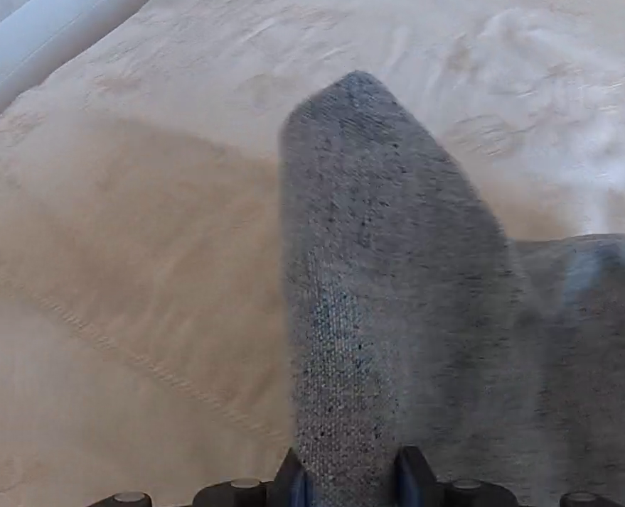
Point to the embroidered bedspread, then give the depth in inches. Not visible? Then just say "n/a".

(559, 52), 15.2 inches

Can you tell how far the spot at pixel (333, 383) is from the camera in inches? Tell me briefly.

Approximately 5.1 inches.

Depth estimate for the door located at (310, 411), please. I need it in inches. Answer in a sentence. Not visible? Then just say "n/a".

n/a

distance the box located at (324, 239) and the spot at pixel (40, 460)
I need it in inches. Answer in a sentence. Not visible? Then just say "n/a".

n/a

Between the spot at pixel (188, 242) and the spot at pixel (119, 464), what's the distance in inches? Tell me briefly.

Straight line: 4.9 inches.

